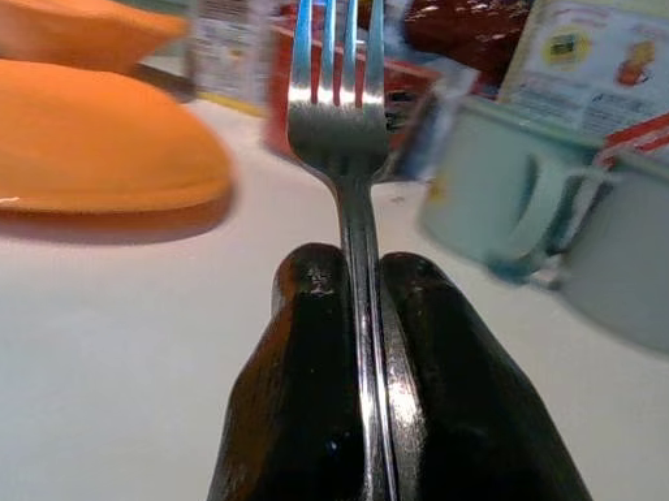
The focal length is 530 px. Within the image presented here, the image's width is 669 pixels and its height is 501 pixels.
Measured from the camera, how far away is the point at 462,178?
0.292 meters

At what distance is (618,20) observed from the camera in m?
0.310

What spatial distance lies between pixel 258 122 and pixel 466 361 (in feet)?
1.361

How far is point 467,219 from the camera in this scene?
0.293m

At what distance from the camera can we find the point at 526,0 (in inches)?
16.14

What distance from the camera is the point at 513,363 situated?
0.072 meters

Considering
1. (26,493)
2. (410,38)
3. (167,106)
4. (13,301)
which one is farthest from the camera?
(410,38)

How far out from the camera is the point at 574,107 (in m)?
0.331

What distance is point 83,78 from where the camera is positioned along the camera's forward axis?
0.350 m

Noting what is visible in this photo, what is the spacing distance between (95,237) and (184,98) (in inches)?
11.87

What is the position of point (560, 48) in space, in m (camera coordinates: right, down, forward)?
(0.140, -0.125, 0.326)

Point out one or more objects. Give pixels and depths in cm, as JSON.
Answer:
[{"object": "fork", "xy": [342, 109], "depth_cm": 12.5}]

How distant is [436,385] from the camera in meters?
0.065

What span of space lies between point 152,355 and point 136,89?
26.4 centimetres

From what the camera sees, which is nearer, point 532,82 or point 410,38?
point 532,82

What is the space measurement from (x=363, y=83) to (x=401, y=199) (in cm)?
24.8

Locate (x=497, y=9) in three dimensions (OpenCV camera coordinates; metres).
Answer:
(0.124, -0.183, 0.398)

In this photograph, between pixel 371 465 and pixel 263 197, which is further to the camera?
pixel 263 197
